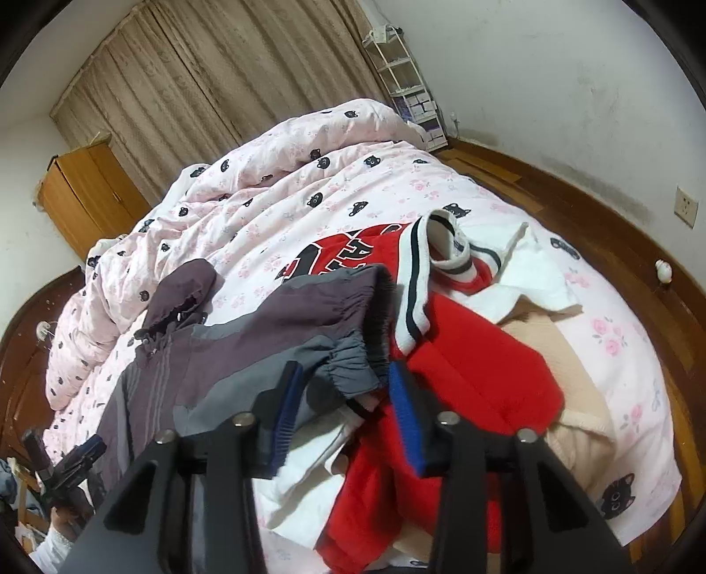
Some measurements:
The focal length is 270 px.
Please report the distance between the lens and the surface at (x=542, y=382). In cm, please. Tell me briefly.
9.6 cm or so.
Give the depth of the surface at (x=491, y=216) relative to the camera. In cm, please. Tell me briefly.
22.6 cm or so.
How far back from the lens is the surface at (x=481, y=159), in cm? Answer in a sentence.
Its depth is about 139.9 cm.
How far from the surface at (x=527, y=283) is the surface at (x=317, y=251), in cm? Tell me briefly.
Close to 17.8 cm.
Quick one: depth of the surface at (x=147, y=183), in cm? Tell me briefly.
Somewhere near 174.2 cm.
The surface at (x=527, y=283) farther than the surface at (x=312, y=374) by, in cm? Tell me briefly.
Roughly 2.3 cm farther from the camera.
